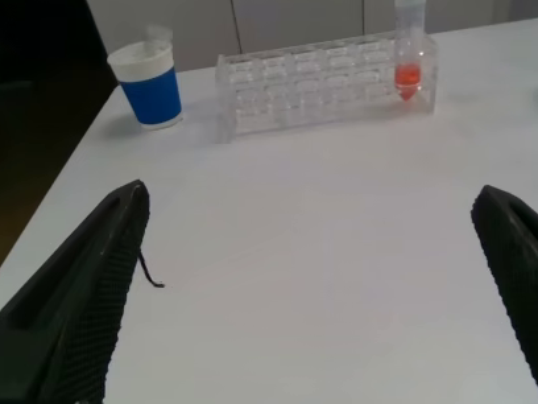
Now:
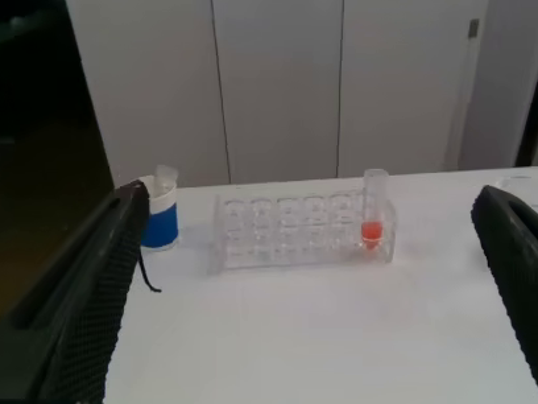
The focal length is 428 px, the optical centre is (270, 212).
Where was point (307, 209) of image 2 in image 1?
[328, 57]
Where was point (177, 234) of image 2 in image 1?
[180, 110]
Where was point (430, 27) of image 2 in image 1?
out of view
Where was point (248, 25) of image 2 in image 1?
out of view
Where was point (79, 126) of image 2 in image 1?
[93, 61]
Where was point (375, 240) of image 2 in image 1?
[412, 86]
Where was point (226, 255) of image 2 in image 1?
[235, 121]
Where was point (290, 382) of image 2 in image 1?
[315, 239]
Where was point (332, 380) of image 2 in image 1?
[367, 233]
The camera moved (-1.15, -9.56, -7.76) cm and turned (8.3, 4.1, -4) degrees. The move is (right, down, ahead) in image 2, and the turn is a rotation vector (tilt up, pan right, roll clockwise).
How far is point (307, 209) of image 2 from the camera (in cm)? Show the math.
In image 1: (328, 57)
Lens distortion: small
With the camera's turn undone = (328, 57) rotated by (-8.3, -4.1, 4) degrees = (303, 128)
Shift in y = 128 − 209 = -81 px
Pixels from centre = 128 − 212 = -84 px
Depth = (focal length × move down − pixels from centre × move ahead) ÷ shift = (428 × (-9.56) − (-84) × (-7.76)) ÷ (-81) = (-4091.68 − 651.84) ÷ (-81) = -4743.52 ÷ (-81) = 58.6 cm
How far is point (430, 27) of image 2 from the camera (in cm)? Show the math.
In image 1: out of view, so can't triangulate
Depth by eye ≈ 114.8 cm
